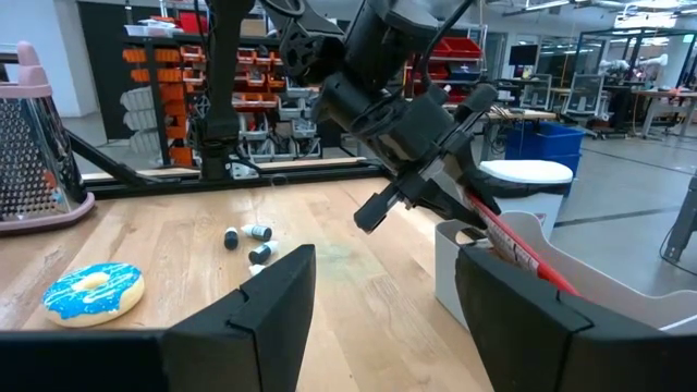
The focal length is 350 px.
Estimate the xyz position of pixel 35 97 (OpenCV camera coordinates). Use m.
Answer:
(-0.422, -0.137, 0.471)

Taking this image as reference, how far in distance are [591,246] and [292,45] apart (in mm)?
2407

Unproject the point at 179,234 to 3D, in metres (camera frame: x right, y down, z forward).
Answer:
(-0.250, 0.051, 0.515)

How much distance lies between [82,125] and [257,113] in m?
2.68

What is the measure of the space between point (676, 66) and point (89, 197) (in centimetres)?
646.3

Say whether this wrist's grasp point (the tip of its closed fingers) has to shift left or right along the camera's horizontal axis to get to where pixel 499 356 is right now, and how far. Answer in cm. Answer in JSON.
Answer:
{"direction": "right", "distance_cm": 2.4}

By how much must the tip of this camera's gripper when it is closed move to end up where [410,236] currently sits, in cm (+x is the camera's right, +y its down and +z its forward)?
(7.7, 3.6, 41.5)

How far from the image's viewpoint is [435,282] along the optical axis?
1.366 ft

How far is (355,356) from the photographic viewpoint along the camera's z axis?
307 millimetres

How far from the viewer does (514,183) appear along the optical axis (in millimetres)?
1618

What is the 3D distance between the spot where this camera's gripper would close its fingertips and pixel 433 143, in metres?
0.23

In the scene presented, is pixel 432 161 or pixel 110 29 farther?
pixel 110 29

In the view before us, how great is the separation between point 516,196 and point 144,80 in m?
2.31

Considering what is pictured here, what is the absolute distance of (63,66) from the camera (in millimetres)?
3707

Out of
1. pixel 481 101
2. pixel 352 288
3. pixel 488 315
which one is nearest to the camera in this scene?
pixel 488 315

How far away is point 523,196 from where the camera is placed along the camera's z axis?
1.66 metres

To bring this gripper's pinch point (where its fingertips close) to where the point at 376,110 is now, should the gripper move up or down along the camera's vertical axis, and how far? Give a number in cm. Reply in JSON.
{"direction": "up", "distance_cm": 10.1}

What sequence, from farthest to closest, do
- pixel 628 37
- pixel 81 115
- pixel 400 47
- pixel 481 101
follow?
1. pixel 628 37
2. pixel 81 115
3. pixel 481 101
4. pixel 400 47

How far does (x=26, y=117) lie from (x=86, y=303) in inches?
12.35

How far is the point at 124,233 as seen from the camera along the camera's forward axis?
510 millimetres

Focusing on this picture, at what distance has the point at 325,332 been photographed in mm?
334

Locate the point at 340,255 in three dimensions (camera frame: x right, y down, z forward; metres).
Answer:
(-0.014, 0.073, 0.468)

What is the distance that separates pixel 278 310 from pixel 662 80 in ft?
21.26

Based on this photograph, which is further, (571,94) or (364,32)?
(571,94)

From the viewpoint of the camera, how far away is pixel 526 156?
276.9 centimetres

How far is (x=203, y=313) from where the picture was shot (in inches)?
2.56

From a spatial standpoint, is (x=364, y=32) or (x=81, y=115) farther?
(x=81, y=115)
